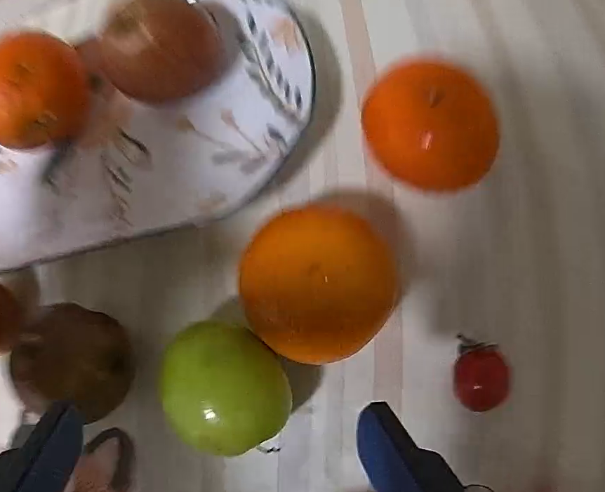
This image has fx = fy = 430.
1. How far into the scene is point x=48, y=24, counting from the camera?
304mm
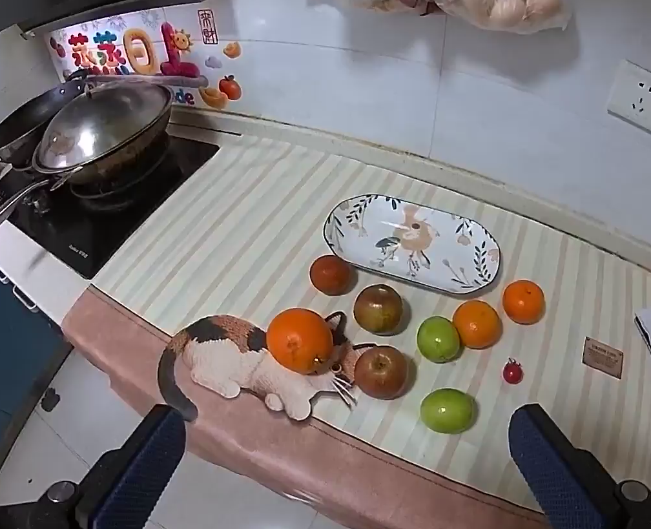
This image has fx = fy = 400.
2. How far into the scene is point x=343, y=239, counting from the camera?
630mm
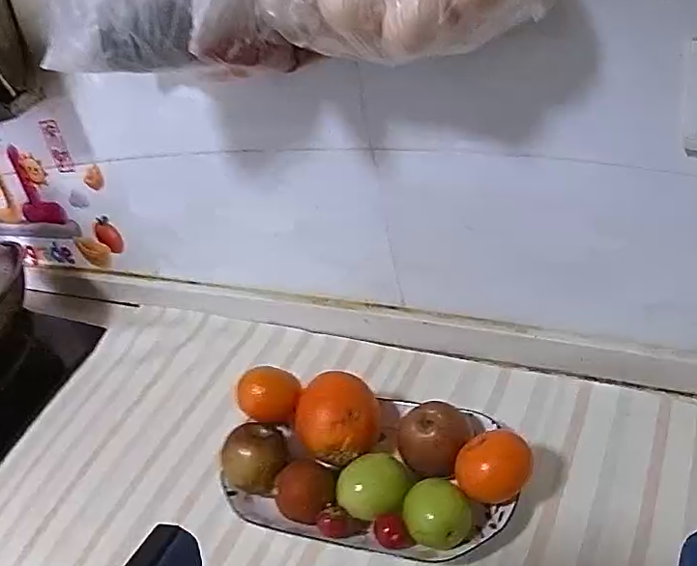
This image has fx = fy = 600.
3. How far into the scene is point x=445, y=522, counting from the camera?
417mm
